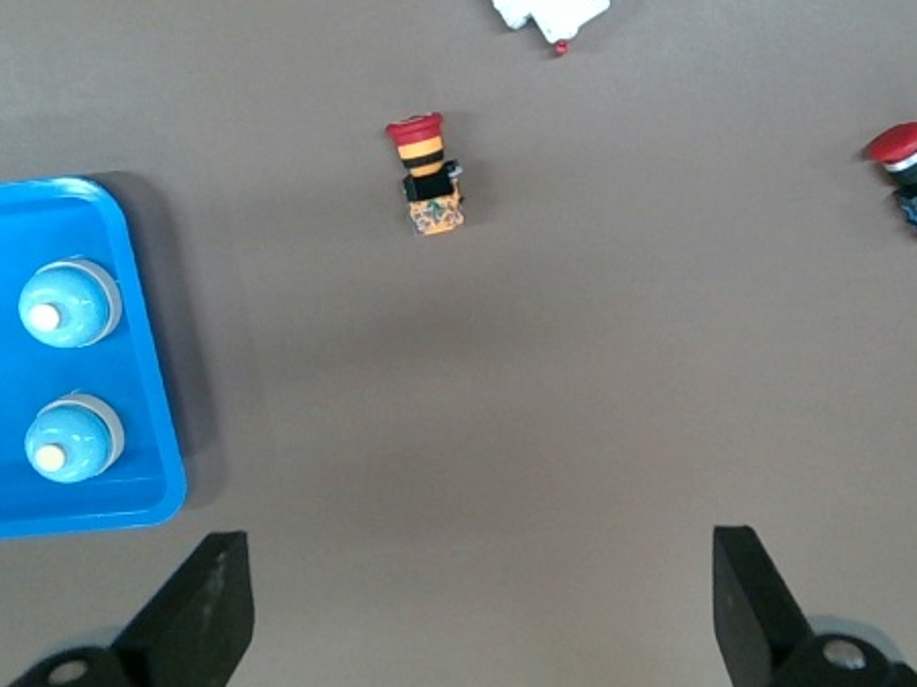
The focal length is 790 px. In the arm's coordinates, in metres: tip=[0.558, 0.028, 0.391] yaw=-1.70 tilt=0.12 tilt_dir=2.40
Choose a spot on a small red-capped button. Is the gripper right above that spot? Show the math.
Small red-capped button: pixel (897, 143)
Spot straight below the gripper: (550, 223)
Gap right in the image ≈ 0.223 m
Gap up in the image ≈ 0.055 m
Image right, in the arm's axes = (cos(yaw), sin(yaw)) = (cos(-1.70), sin(-1.70)) = (-0.129, -0.992)
Image up, in the arm's axes = (-sin(yaw), cos(yaw)) = (0.992, -0.129)
Move = gap right × image right + gap up × image up = 0.223 × (-0.129, -0.992) + 0.055 × (0.992, -0.129) = (0.026, -0.228) m
Target = tip + move = (0.558, 0.028) + (0.026, -0.228) = (0.584, -0.200) m
Distance to move = √(0.026² + (-0.228)²) = 0.229 m
Lined up (within 0.02 m)? 0.229 ≥ 0.02, so no
